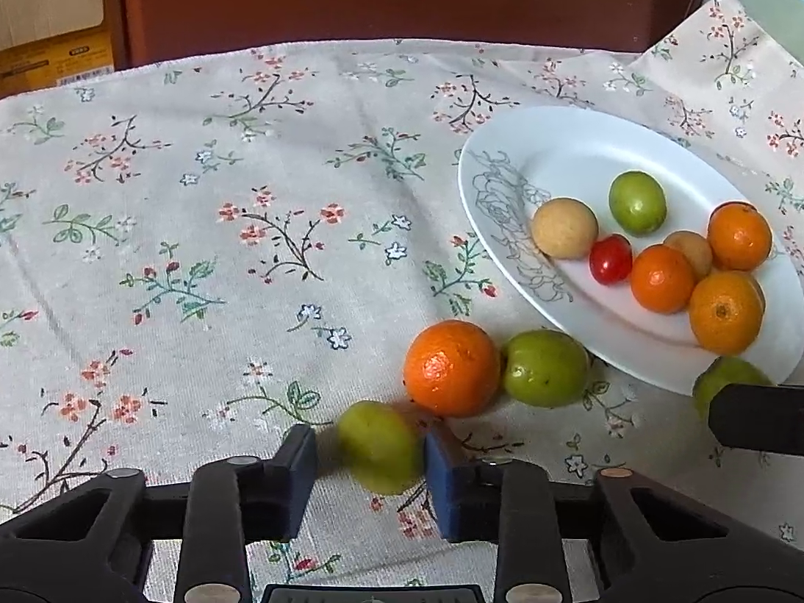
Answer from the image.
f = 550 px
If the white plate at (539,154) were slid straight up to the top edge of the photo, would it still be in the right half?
Yes.
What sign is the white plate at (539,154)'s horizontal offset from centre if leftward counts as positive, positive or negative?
Negative.
